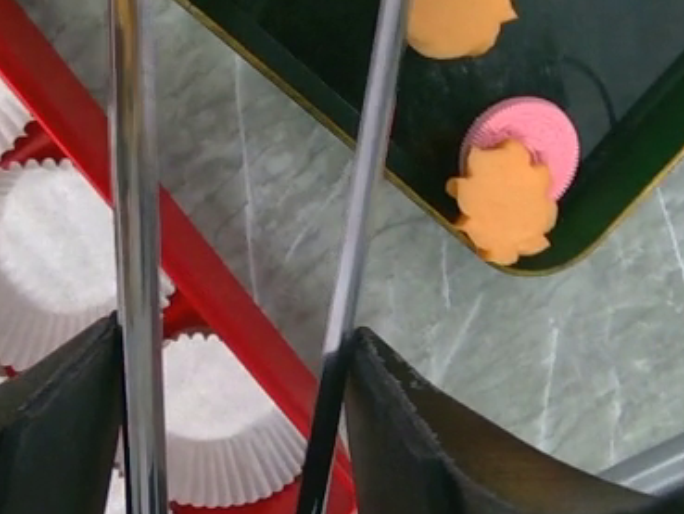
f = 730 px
Which side of the image, right or left, is farther from the dark tray near <644, 56>?
[A] right [B] left
[B] left
If every pixel's x were replaced by width minus x, which side would the dark tray near <644, 56> land on, right or left?
[A] left [B] right
[A] left
